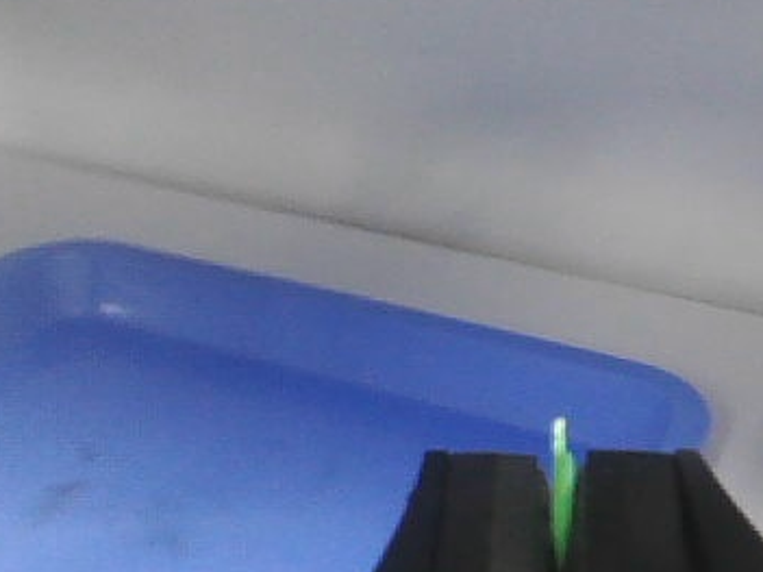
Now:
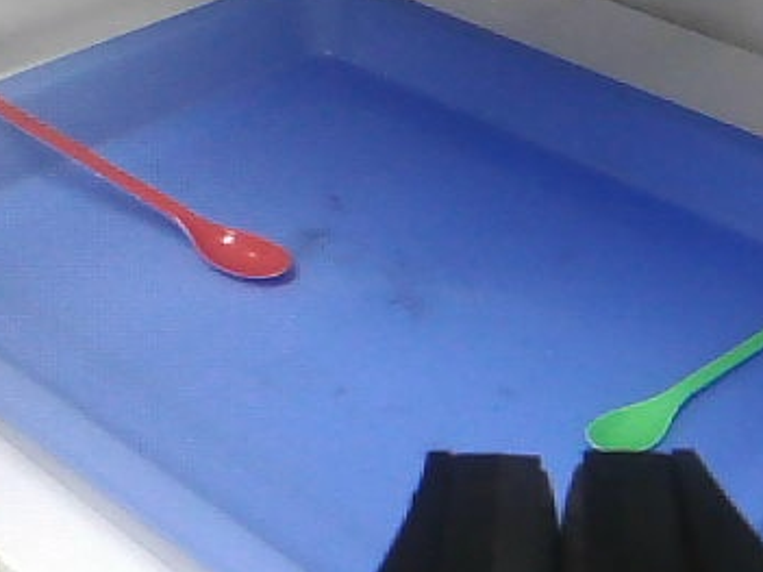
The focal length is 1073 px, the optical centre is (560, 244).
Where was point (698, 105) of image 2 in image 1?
[449, 312]
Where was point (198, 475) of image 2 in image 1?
out of view
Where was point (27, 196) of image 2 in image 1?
out of view
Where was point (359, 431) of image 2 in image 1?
out of view
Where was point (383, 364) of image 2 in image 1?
out of view
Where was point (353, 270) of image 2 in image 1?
[106, 518]
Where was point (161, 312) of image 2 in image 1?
out of view
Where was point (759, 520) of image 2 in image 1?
out of view
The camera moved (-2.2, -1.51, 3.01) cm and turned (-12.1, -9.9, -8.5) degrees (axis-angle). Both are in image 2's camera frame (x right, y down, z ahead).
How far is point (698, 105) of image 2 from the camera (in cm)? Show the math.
Same point in image 1: (449, 312)
Lens distortion: small
Corrected for the turn = (449, 312) rotated by (12.1, 9.9, 8.5) degrees = (643, 81)
Parallax in x = 643 - 698 = -55 px
Pixels from centre = 643 - 560 = 83 px
Depth = (focal length * move right - pixels from centre * move ahead) / parallax = (1073 * (-2.2) - 83 * 3.01) / (-55) = (-2360.6 - 249.83) / (-55) = -2610.43 / (-55) = 47.5 cm
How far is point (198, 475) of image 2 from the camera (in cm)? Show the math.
Same point in image 1: out of view, so can't triangulate
Depth by eye: about 28.2 cm
